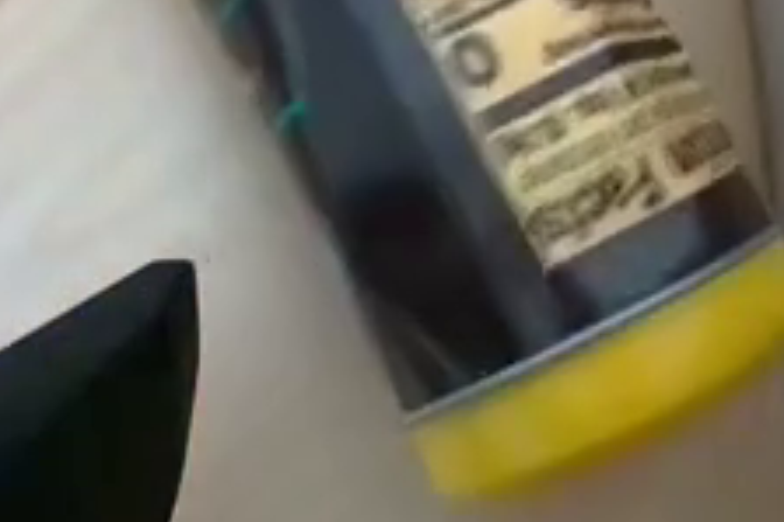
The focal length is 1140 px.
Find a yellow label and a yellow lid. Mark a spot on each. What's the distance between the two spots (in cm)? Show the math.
Yellow label: at (579, 96), depth ≈ 12.0 cm
Yellow lid: at (659, 369), depth ≈ 11.3 cm
Offset across the image ≈ 2.8 cm
Depth offset = 12.0 − 11.3 = 0.7 cm
Distance = √(offset across the image² + depth offset²) = √(2.8² + 0.7²) = 2.9 cm
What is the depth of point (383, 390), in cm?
15.7
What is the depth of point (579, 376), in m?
0.112
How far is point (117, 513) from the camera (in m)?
0.083
